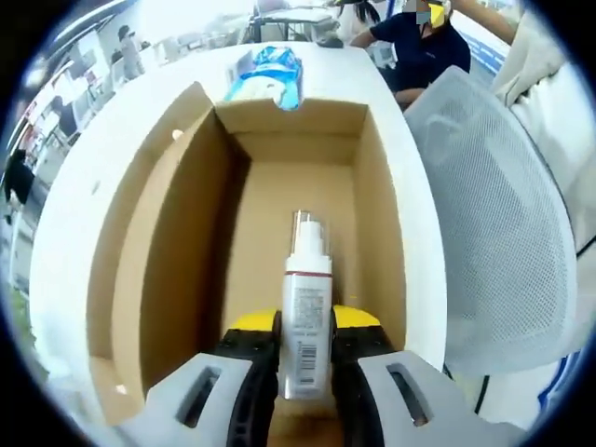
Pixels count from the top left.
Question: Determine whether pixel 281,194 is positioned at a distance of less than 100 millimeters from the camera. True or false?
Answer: false

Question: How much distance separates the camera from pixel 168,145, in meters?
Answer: 0.199 meters

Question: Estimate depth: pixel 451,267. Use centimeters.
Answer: 20.6 centimeters

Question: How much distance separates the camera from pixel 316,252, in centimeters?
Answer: 11.7 centimeters

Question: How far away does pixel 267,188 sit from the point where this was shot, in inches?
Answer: 8.5 inches

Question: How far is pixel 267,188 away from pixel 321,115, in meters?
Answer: 0.099 meters

